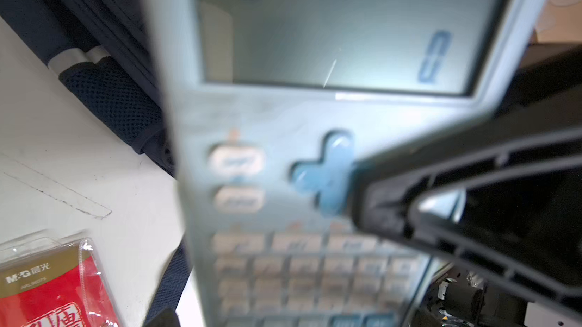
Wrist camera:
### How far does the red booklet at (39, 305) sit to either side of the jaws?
21.3 centimeters to the left

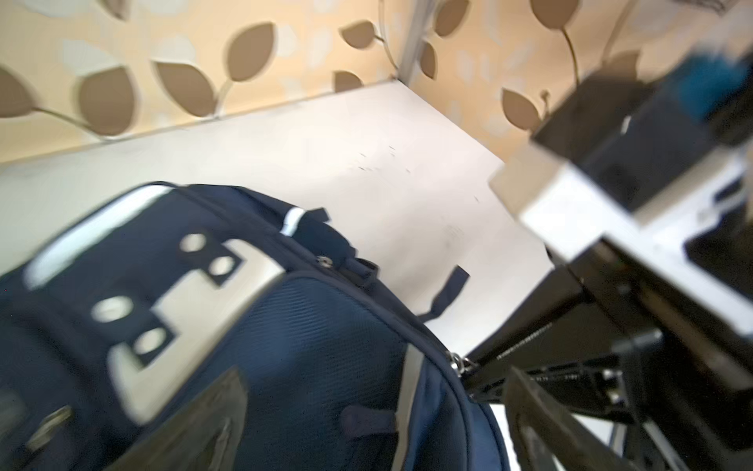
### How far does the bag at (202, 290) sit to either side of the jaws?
13.7 centimeters to the left

